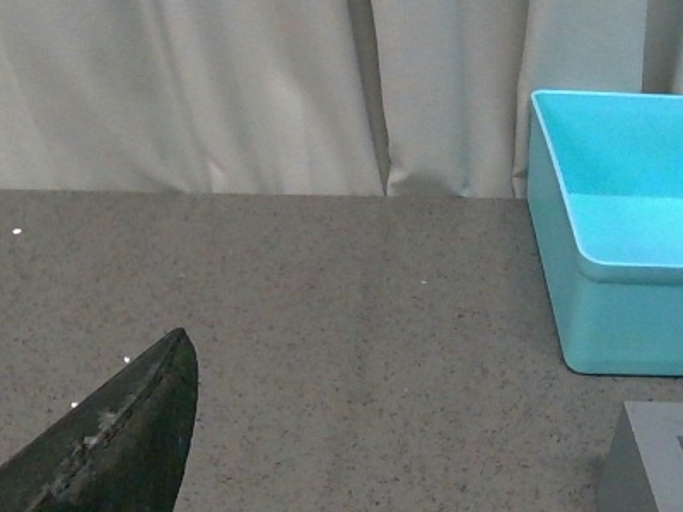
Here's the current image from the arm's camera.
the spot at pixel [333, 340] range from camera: 482 millimeters
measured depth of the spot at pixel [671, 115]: 562 millimeters
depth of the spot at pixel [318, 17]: 528 millimeters
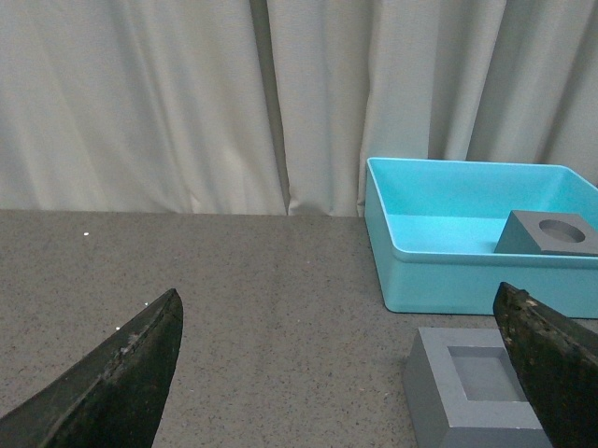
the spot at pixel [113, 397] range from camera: 67 millimeters
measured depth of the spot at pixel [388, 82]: 503 millimeters
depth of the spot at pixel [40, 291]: 466 millimeters
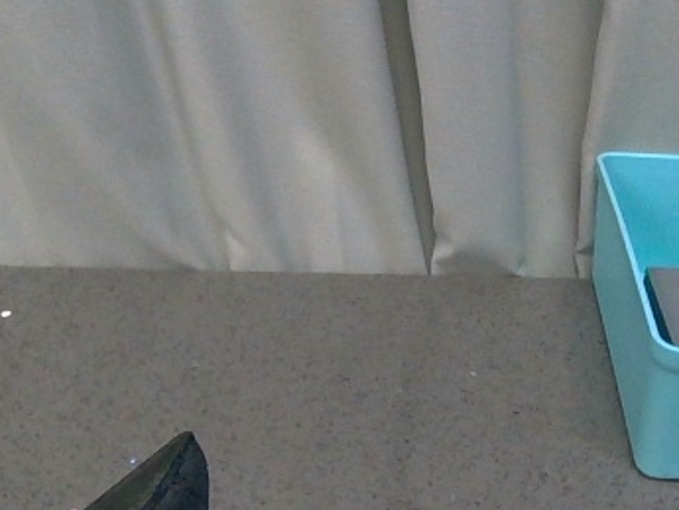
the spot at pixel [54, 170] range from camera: 618 millimeters
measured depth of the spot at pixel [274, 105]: 585 millimeters
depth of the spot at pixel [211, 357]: 554 millimeters
